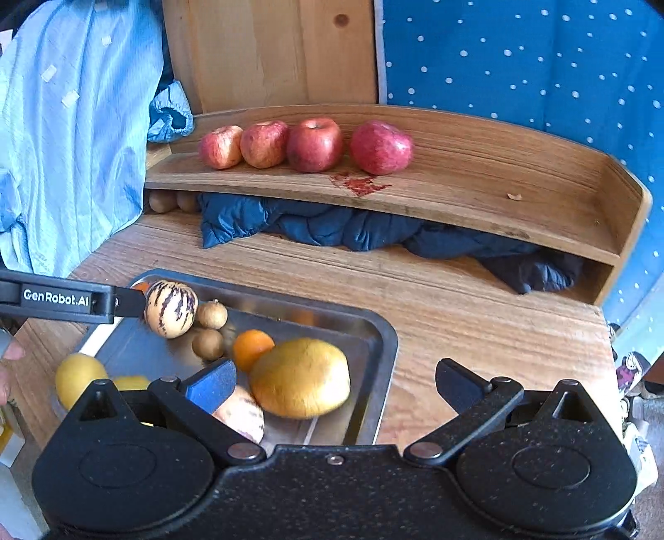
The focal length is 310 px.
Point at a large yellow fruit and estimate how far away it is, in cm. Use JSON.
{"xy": [301, 377], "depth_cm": 18.0}
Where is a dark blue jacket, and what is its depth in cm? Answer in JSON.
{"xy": [332, 229], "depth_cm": 33.9}
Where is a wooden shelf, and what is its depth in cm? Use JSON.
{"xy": [477, 183], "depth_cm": 30.0}
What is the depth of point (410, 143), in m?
0.293
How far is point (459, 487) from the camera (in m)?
0.045
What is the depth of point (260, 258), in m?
0.344
